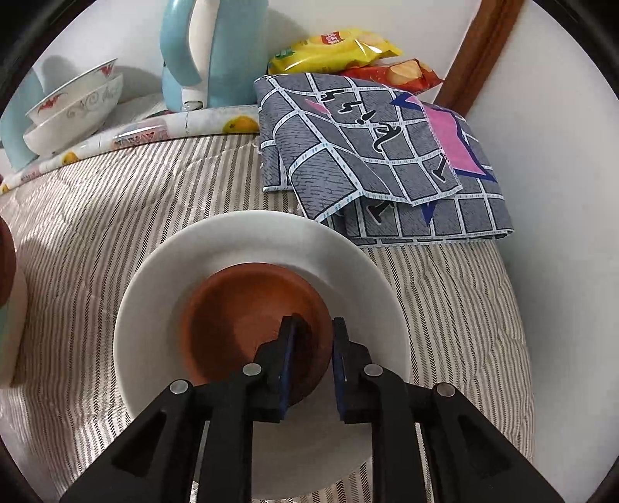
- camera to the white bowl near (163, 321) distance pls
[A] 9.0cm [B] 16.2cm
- A
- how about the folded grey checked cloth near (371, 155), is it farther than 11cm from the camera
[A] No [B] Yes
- B
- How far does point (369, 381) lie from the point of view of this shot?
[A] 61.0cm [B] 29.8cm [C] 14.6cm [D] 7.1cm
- D
